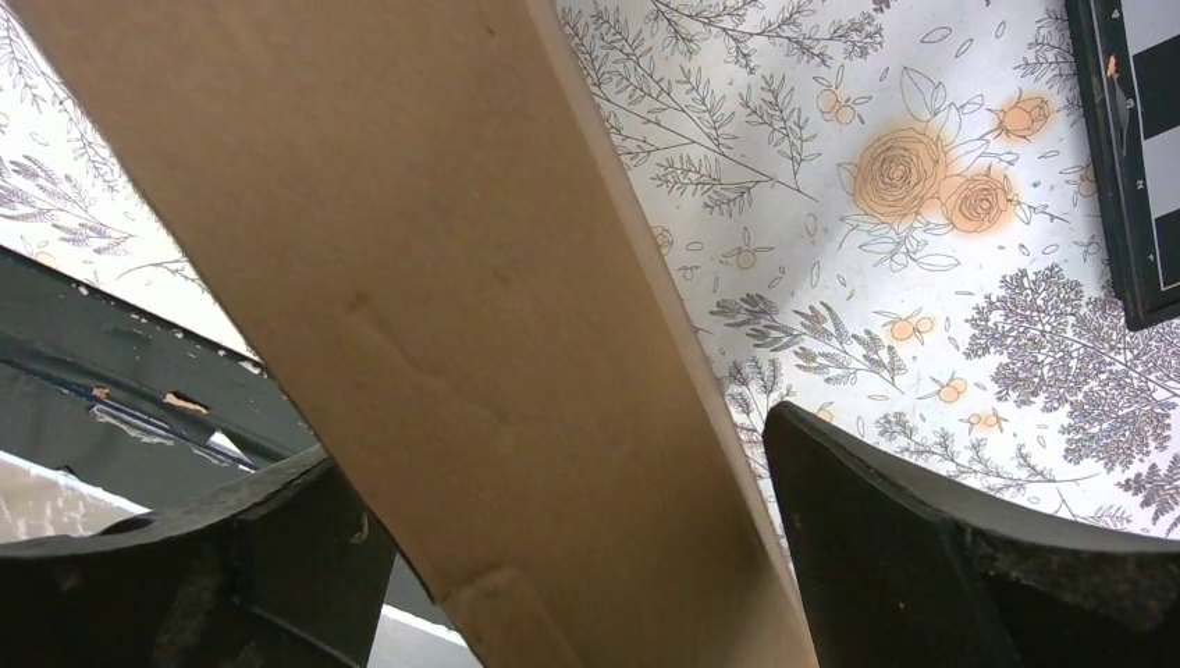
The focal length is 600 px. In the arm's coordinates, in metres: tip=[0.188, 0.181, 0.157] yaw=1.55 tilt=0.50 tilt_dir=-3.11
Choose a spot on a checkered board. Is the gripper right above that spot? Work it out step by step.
Checkered board: pixel (1125, 31)
Going straight down, the gripper lands at: (592, 414)
Offset right in the picture ≈ 0.202 m
Offset up in the picture ≈ 0.096 m
Picture right, in the arm's axes = (cos(yaw), sin(yaw)) = (cos(1.55), sin(1.55)) = (0.021, 1.000)
Picture up, in the arm's axes = (-sin(yaw), cos(yaw)) = (-1.000, 0.021)
Move = offset right × picture right + offset up × picture up = 0.202 × (0.021, 1.000) + 0.096 × (-1.000, 0.021) = (-0.092, 0.204) m
Target = tip + move = (0.188, 0.181) + (-0.092, 0.204) = (0.096, 0.385) m
Length of the move = √((-0.092)² + 0.204²) = 0.224 m
Lined up (within 0.02 m)? 0.224 ≥ 0.02, so no
